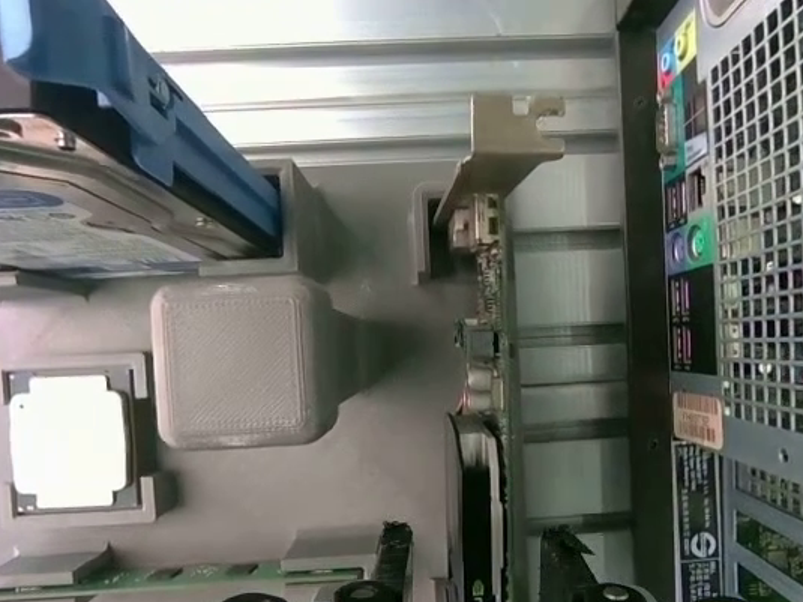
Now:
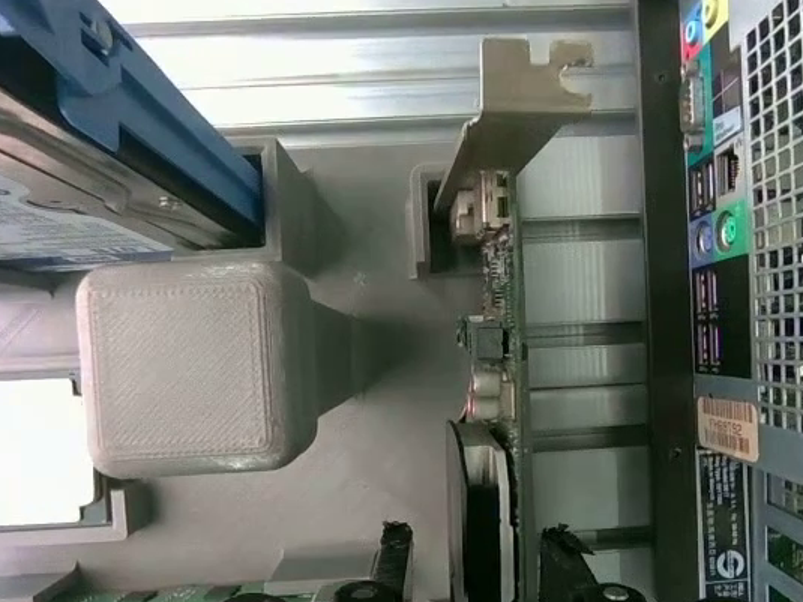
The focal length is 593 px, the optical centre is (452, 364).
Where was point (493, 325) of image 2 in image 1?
[485, 327]
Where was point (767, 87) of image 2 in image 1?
[728, 118]
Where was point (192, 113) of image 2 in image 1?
[226, 146]
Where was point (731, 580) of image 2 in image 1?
[704, 559]
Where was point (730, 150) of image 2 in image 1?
[698, 171]
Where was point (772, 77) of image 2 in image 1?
[731, 109]
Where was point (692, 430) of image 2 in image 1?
[669, 422]
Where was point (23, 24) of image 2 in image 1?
[117, 99]
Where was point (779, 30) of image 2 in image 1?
[737, 69]
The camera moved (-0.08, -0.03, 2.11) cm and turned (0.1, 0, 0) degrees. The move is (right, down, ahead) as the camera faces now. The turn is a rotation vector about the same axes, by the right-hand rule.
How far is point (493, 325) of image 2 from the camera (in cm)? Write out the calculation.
Match in image 1: (485, 327)
Lens distortion: small
Without the rotation = (485, 327) rotated by (-0.1, 0, 0) degrees = (485, 328)
Disparity in x = 485 - 493 = -8 px, too small to triangulate
Depth ≈ 15.0 cm
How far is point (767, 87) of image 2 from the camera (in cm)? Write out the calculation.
Match in image 1: (728, 118)
Lens distortion: small
Without the rotation = (728, 118) rotated by (-0.1, 0, 0) degrees = (728, 119)
Disparity in x = 728 - 767 = -39 px
Pixels from centre = 728 - 452 = 276 px
Depth = (focal length × move right - pixels from centre × move ahead) / disparity = (593 × (-0.08) - 276 × 2.11) / (-39) = (-47.44 - 582.36) / (-39) = -629.8 / (-39) = 16.1 cm
